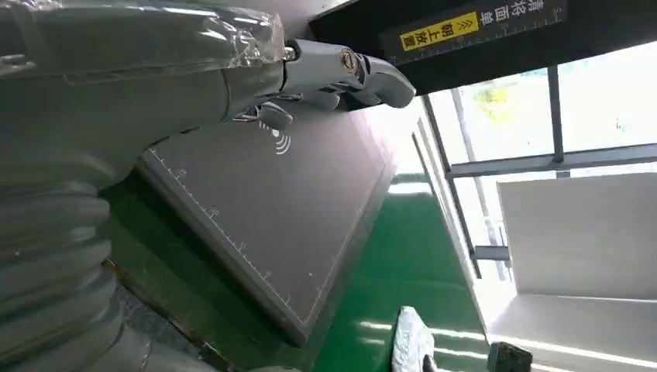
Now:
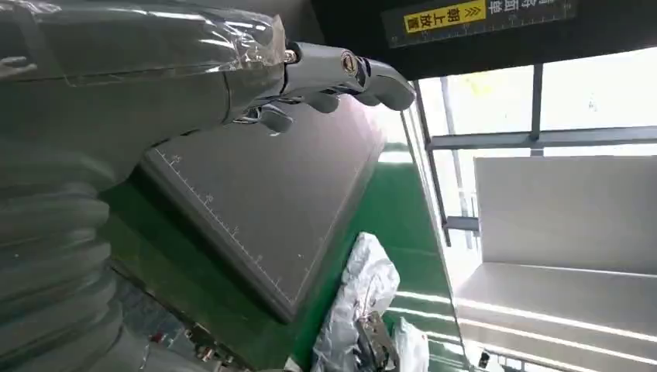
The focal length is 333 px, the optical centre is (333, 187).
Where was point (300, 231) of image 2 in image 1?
[311, 249]
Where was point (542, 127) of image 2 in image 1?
[565, 149]
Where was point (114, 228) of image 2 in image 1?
[123, 241]
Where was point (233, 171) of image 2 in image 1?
[239, 187]
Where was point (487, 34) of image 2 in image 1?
[483, 44]
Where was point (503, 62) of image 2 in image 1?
[502, 70]
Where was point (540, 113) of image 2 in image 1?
[561, 134]
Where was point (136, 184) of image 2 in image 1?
[145, 199]
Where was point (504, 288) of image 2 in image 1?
[545, 322]
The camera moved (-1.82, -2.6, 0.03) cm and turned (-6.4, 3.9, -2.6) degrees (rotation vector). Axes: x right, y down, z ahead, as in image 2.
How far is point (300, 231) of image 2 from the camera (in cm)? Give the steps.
Match in image 1: (311, 249)
Lens distortion: small
With the camera's turn undone = (311, 249) rotated by (6.4, -3.9, 2.6) degrees = (287, 210)
Disparity in y = 210 - 231 = -21 px
Pixels from centre = 210 - 187 = 23 px
Depth = (focal length · move down - pixels from centre · move ahead) / disparity = (333 · (-2.6) - 23 · 0.03) / (-21) = (-865.8 - 0.69) / (-21) = -866.49 / (-21) = 41.3 cm
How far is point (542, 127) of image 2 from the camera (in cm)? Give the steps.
Match in image 1: (565, 149)
Lens distortion: small
With the camera's turn undone = (565, 149) rotated by (6.4, -3.9, 2.6) degrees = (539, 123)
Disparity in y = 123 - 127 = -4 px, too small to triangulate
Estimated depth ≈ 259.1 cm
